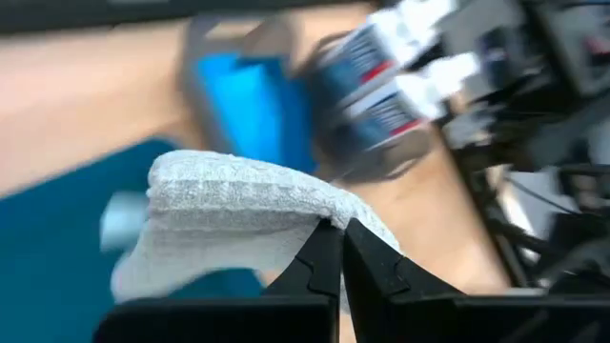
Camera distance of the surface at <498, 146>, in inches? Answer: Looks like 22.0 in.
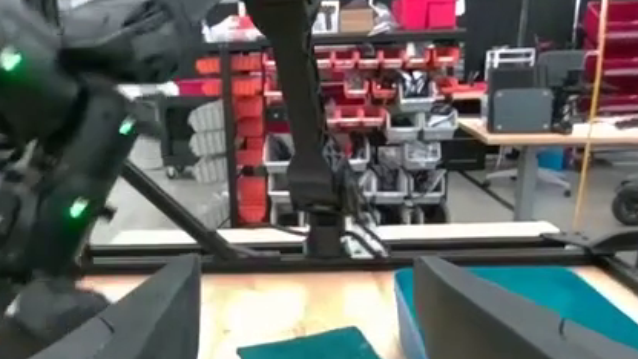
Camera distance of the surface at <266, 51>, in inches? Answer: Looks like 95.6 in.
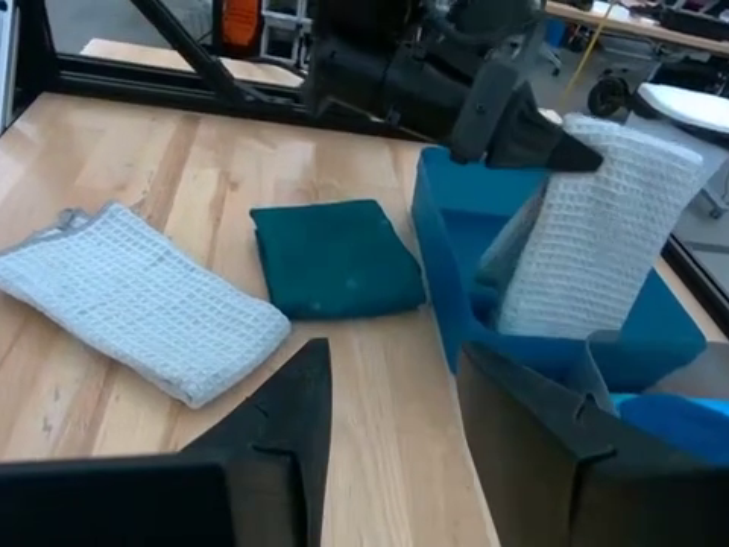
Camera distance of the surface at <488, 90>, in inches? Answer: Looks like 11.1 in.
